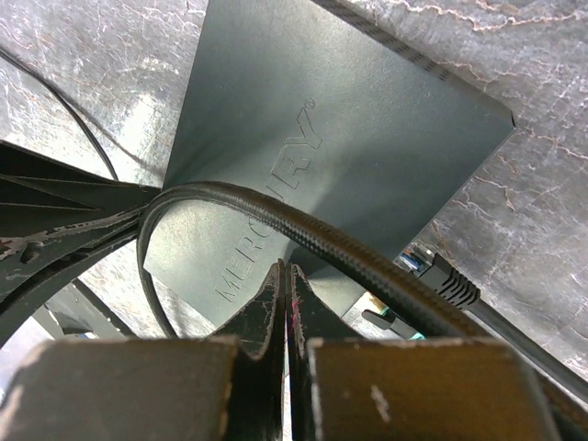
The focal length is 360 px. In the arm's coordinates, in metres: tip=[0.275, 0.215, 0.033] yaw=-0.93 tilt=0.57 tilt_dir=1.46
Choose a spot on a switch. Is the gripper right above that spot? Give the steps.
Switch: pixel (303, 119)
Spot straight below the gripper: (313, 239)
Error right in the picture: about 0.006 m, after correcting for the viewing angle (in raw pixels, the point is left of the landing spot)
Error up in the picture: about 0.062 m
Picture right, in the arm's axes = (cos(yaw), sin(yaw)) = (cos(-0.93), sin(-0.93)) = (0.598, -0.802)
Picture up, in the arm's axes = (-sin(yaw), cos(yaw)) = (0.802, 0.598)
Move = error right * picture right + error up * picture up = 0.006 * (0.598, -0.802) + 0.062 * (0.802, 0.598) = (0.053, 0.032) m
New position = tip + move = (0.275, 0.215) + (0.053, 0.032) = (0.328, 0.247) m
Length of the move = sqrt(0.053^2 + 0.032^2) = 0.062 m
Lined up (within 0.02 m)? 0.062 >= 0.02, so no
